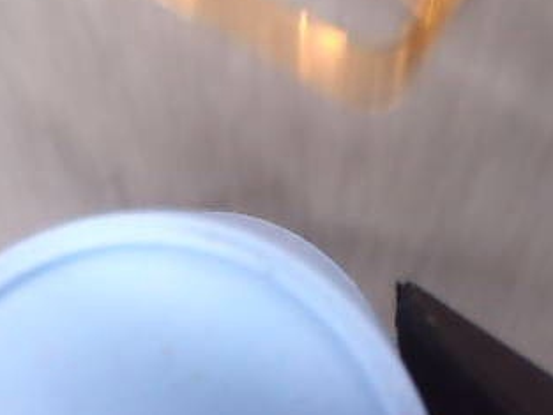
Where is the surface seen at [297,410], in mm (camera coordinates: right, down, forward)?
(2, 18, 76)

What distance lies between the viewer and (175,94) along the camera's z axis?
235 mm

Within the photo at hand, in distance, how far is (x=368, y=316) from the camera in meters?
0.09

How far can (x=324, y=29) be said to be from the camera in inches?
9.20

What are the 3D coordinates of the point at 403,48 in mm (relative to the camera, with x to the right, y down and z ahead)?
(36, -45, 231)

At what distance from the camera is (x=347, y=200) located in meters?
0.23

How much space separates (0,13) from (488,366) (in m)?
0.20

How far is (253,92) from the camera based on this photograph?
233 millimetres

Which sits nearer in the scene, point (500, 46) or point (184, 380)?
point (184, 380)

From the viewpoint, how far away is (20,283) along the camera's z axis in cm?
7.8

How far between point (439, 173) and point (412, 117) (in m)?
0.02

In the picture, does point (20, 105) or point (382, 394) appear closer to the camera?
point (382, 394)

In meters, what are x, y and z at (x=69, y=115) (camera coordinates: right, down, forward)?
(-0.063, -0.028, 0.237)

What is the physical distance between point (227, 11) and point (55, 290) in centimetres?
17.3

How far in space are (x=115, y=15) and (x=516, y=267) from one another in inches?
5.33

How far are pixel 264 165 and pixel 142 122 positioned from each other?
1.53 inches

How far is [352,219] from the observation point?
0.23m

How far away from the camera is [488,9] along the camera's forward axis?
0.757 feet

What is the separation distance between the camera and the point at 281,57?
233 mm

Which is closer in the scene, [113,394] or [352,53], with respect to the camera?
[113,394]
